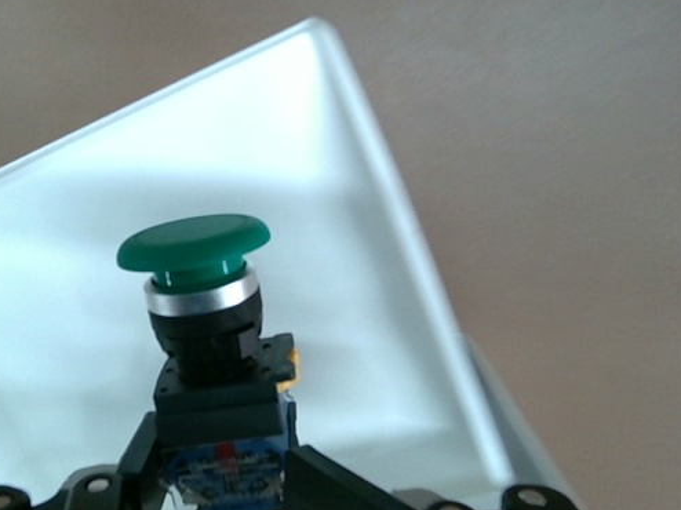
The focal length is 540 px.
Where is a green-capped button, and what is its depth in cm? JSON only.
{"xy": [190, 255], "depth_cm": 13.7}
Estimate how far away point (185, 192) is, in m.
0.267
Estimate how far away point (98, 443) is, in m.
0.304
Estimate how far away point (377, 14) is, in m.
0.293
